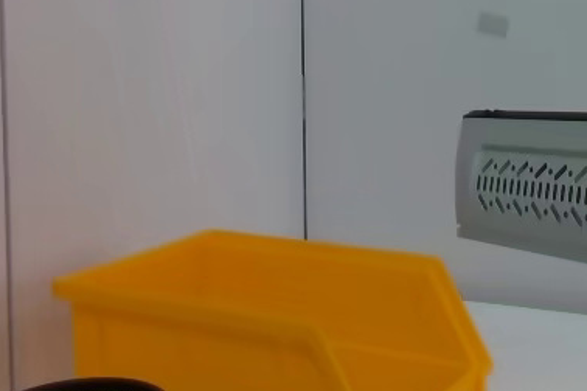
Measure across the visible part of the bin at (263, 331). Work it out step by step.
Real span ~ 23.2 cm
Edge pixels: (73, 328), (474, 328)
Span in pixels = 474 - 73 = 401 px
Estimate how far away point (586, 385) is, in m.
0.688
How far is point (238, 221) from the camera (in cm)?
85.6
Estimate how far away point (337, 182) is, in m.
0.966
